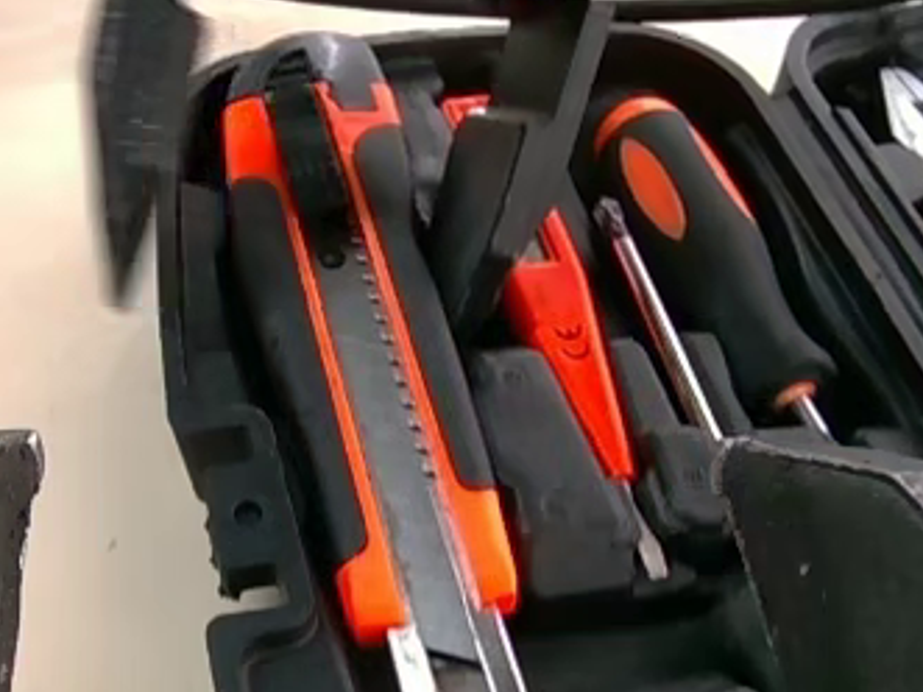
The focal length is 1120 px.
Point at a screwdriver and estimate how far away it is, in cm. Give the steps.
Position in the image: (695, 230)
Edges: (666, 300), (765, 242)
Span in pixels = √((765 − 666)² + (300 − 242)²) = 115 px
Actual span ≈ 2.3 cm
Distance from the camera = focal length × actual span / span in pixels = 1120 × 2.3 / 115 = 22.4 cm
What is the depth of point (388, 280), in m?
0.214
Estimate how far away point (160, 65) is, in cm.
18.0
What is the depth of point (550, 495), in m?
0.195
